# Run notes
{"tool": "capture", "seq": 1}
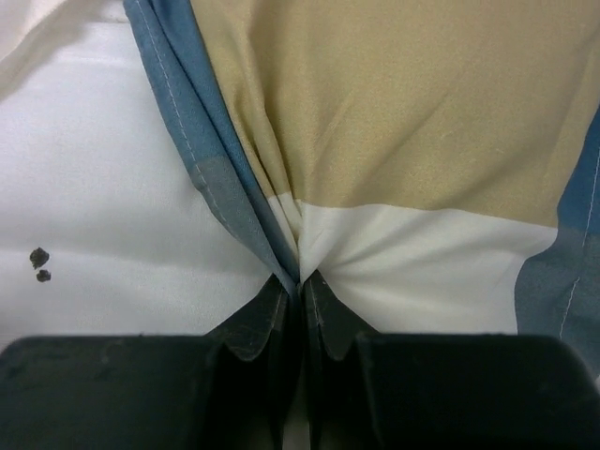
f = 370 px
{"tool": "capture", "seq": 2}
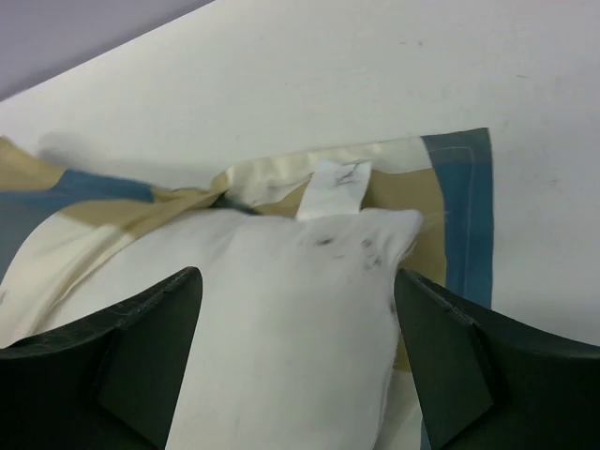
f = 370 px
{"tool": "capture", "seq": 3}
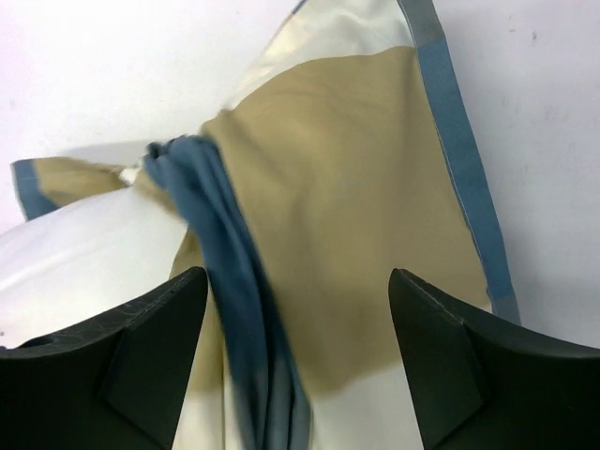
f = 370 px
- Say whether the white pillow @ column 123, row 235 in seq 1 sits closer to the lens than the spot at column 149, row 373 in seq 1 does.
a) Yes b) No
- b
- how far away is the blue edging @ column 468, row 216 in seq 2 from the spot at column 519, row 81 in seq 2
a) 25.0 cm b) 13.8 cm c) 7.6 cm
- b
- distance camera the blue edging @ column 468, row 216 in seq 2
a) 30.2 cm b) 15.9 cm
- a
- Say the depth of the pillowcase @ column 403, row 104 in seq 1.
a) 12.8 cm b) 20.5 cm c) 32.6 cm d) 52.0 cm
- a
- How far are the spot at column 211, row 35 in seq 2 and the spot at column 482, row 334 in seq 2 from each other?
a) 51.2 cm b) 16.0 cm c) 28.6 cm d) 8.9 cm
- a
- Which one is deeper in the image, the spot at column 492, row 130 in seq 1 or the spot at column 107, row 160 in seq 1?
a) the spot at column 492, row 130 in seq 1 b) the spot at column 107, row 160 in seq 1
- b
